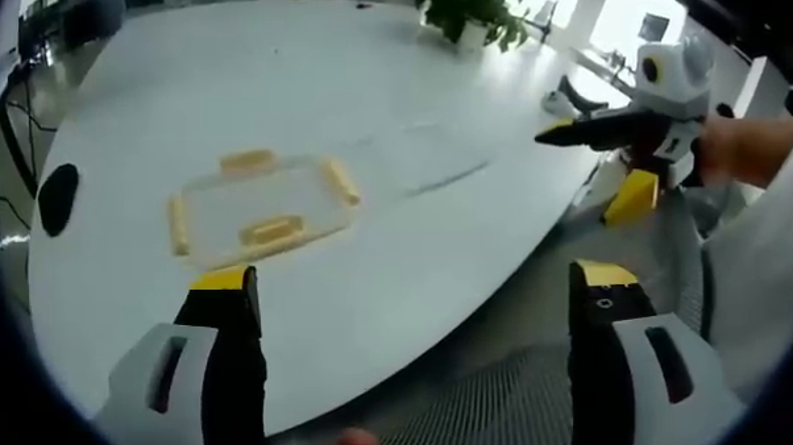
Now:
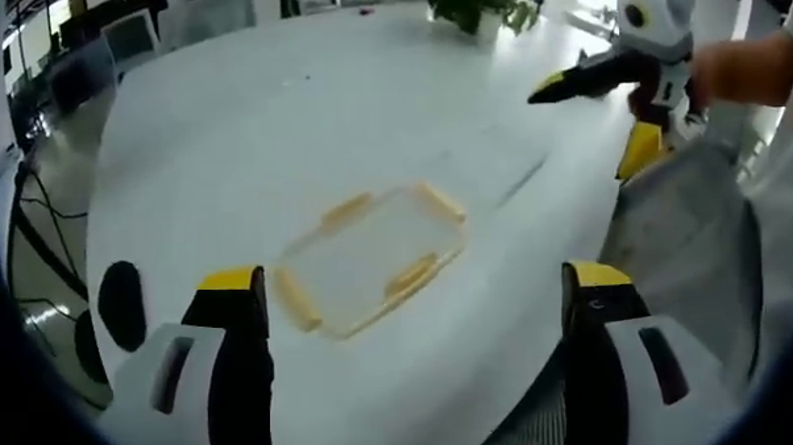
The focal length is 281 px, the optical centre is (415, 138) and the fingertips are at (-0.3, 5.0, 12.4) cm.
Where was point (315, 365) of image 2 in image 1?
[170, 285]
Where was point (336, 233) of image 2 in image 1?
[233, 182]
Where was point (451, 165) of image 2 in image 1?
[371, 150]
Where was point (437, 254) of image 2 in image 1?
[307, 221]
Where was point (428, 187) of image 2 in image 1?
[333, 164]
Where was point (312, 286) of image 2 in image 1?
[194, 220]
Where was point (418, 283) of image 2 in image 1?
[283, 243]
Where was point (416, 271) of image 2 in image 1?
[274, 228]
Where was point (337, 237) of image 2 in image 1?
[232, 186]
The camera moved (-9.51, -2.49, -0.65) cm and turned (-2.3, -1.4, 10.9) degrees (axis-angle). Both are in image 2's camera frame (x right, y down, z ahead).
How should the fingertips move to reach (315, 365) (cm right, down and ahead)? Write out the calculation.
Same point in image 1: (170, 285)
Lens distortion: too large to triangulate
Depth by eye ~ 15.7 cm
Right of the camera ~ -8.0 cm
Down from the camera ~ 18.1 cm
From the fingertips = (right, down, depth) - fingertips = (-8.0, 18.1, 15.7) - (-0.3, 5.0, 12.4) = (-7.7, 13.1, 3.3) cm
Would the fingertips close on that exact spot? no
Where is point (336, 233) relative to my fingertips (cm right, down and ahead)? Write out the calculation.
Same point in image 1: (233, 182)
Lens distortion: too large to triangulate
Depth by eye ~ 26.7 cm
Right of the camera ~ -8.1 cm
Down from the camera ~ 9.8 cm
From the fingertips = (right, down, depth) - fingertips = (-8.1, 9.8, 26.7) - (-0.3, 5.0, 12.4) = (-7.8, 4.8, 14.3) cm
Would the fingertips close on that exact spot? no
